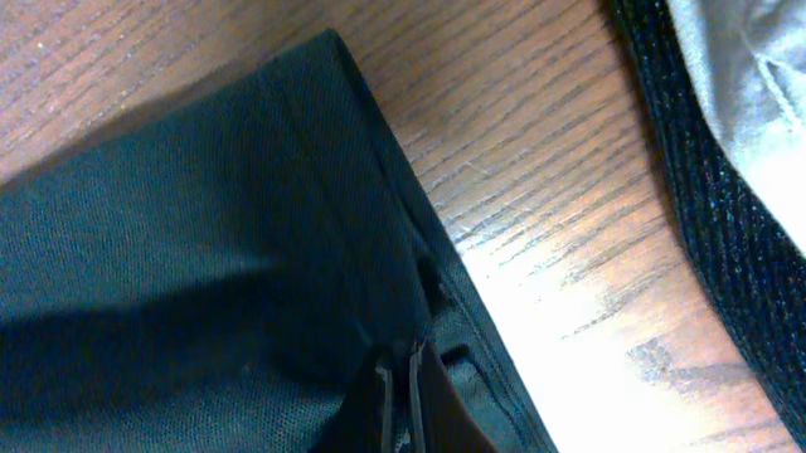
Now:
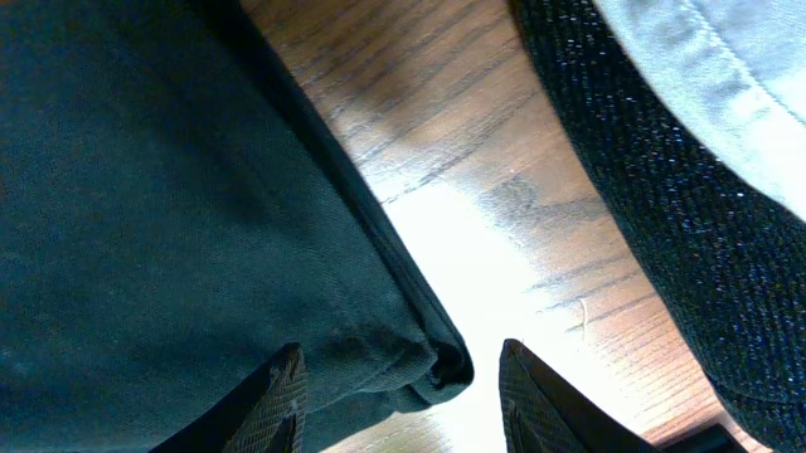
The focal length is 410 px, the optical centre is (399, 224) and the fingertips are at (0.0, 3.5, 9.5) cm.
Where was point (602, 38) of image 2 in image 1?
[773, 239]
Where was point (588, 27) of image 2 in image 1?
[756, 227]
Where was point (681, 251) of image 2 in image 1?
out of view
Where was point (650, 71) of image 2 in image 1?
out of view
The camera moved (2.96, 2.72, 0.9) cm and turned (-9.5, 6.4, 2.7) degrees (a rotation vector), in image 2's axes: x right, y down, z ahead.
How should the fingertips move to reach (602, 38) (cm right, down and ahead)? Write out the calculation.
In image 1: (773, 239)
Lens distortion: small
Without the rotation = (773, 239) rotated by (9.5, -6.4, -2.7) degrees = (699, 157)
Parallax in y = 157 - 38 = 119 px
Pixels from centre = 157 - 224 = -67 px
Depth = (focal length * move down - pixels from centre * move ahead) / parallax = (410 * 2.72 - (-67) * 0.9) / 119 = (1115.2 - (-60.3)) / 119 = 1175.5 / 119 = 9.9 cm
Right of the camera = (x - centre x) * depth / focal length = (602 - 399) * 9.9 / 410 = 4.9 cm
Down from the camera = (y - centre y) * depth / focal length = (38 - 224) * 9.9 / 410 = -4.5 cm
From the fingertips = (right, down, depth) - fingertips = (4.9, -4.5, 9.9) - (0.0, 3.5, 9.5) = (4.9, -8.0, 0.4) cm
If I closed now, would that point be between the fingertips? no
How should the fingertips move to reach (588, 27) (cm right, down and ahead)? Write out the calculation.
In image 1: (756, 227)
Lens distortion: small
Without the rotation = (756, 227) rotated by (9.5, -6.4, -2.7) degrees = (685, 146)
Parallax in y = 146 - 27 = 119 px
Pixels from centre = 146 - 224 = -78 px
Depth = (focal length * move down - pixels from centre * move ahead) / parallax = (410 * 2.72 - (-78) * 0.9) / 119 = (1115.2 - (-70.2)) / 119 = 1185.4 / 119 = 10.0 cm
Right of the camera = (x - centre x) * depth / focal length = (588 - 399) * 10.0 / 410 = 4.6 cm
Down from the camera = (y - centre y) * depth / focal length = (27 - 224) * 10.0 / 410 = -4.8 cm
From the fingertips = (right, down, depth) - fingertips = (4.6, -4.8, 10.0) - (0.0, 3.5, 9.5) = (4.6, -8.3, 0.5) cm
If I closed now, would that point be between the fingertips? no
